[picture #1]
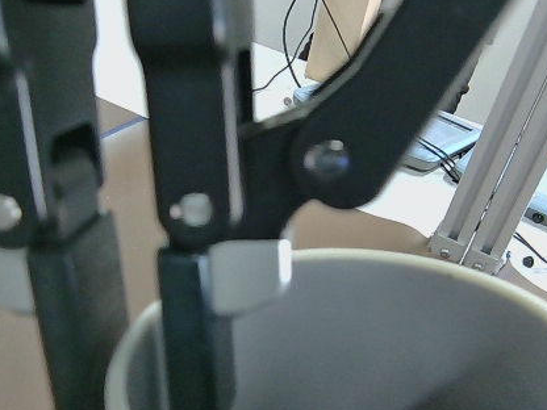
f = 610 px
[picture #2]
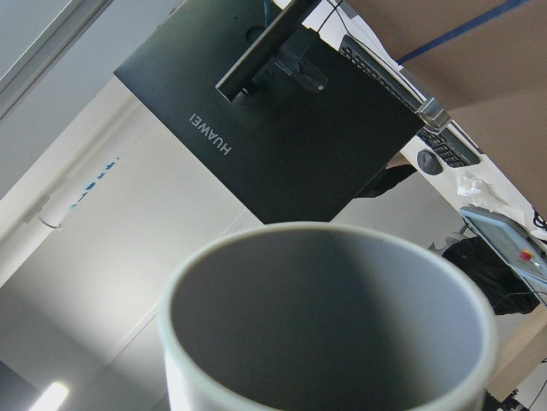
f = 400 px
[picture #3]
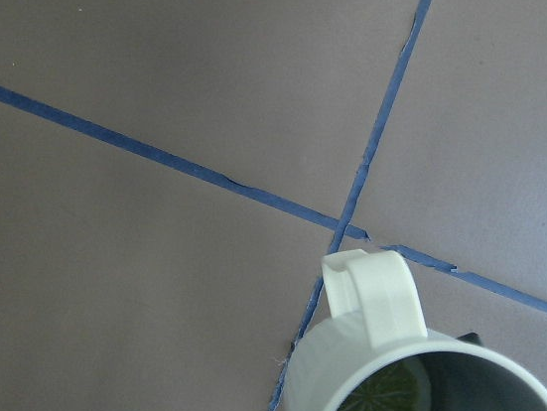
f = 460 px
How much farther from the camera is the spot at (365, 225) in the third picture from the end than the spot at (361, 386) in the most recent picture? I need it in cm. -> 40.0 centimetres
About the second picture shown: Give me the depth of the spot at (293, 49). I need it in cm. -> 72.7 centimetres
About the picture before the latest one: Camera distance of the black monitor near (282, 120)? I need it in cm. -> 70.3 centimetres
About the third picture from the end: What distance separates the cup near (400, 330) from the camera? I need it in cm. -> 14.3 centimetres
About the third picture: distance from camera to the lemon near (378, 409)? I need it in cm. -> 22.0 centimetres
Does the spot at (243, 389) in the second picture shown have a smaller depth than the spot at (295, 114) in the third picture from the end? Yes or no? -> No
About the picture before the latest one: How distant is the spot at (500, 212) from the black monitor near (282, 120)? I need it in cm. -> 75.1 centimetres
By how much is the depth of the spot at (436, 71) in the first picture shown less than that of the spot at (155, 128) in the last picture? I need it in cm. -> 27.2 centimetres
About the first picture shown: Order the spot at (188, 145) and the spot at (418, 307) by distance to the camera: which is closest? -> The spot at (188, 145)
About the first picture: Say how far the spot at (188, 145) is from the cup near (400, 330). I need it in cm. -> 7.8 centimetres
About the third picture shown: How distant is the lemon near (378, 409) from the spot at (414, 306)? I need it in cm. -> 8.5 centimetres
